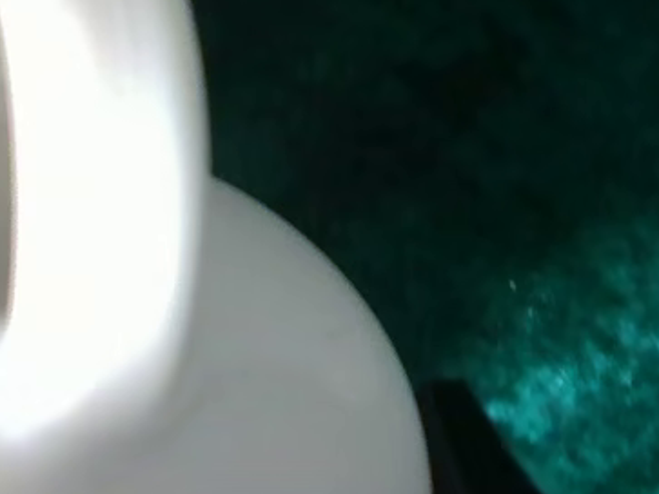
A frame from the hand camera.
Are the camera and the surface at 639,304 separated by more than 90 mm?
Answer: Yep
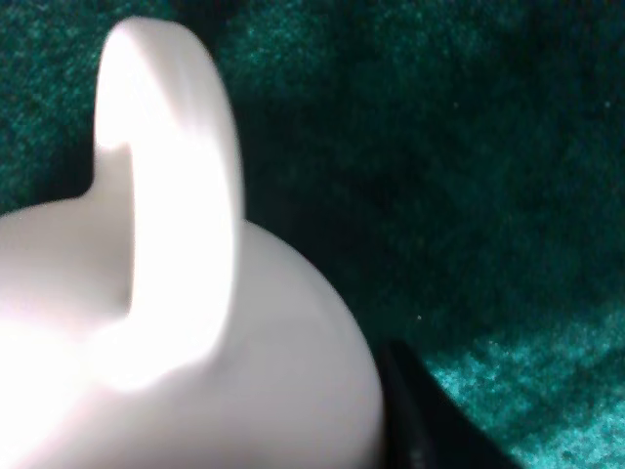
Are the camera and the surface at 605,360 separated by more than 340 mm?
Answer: Nope
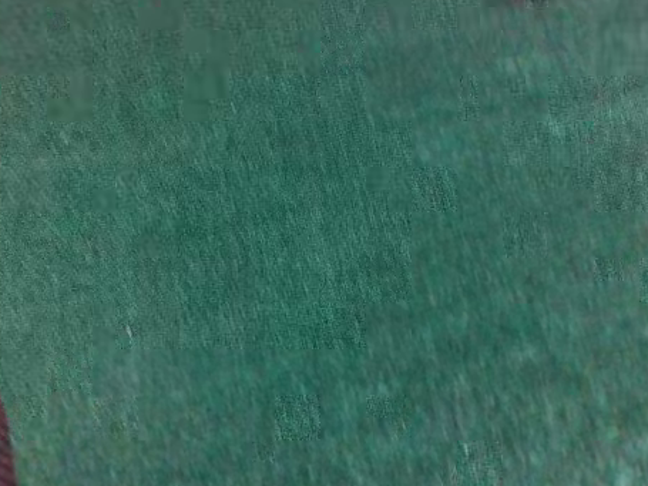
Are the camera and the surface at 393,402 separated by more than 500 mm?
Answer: Nope
